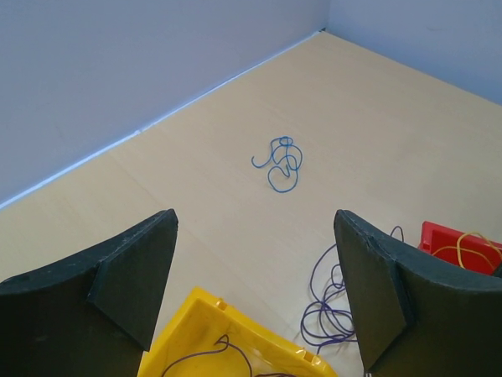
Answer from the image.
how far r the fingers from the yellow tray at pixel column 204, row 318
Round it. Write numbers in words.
Twenty-three centimetres.
